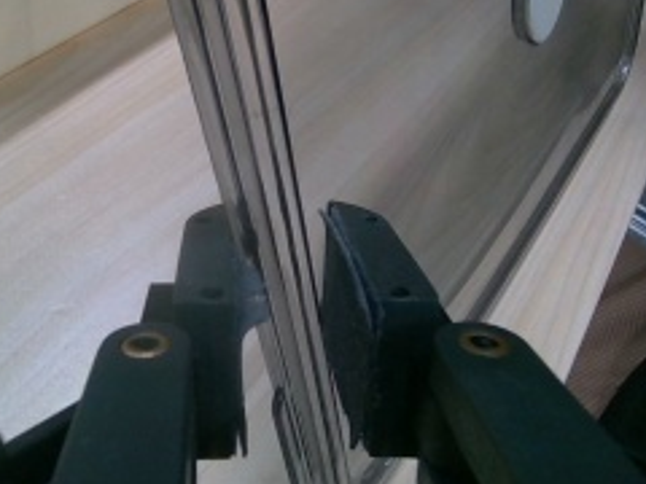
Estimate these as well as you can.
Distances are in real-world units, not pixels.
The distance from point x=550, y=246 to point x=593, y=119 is 9.0 cm.
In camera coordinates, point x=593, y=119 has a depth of 31.4 cm.
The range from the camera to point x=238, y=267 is 8.6 cm.
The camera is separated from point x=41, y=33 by 21.7 cm.
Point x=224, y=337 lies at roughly 7.8 cm from the camera.
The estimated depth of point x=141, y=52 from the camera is 25.1 cm.
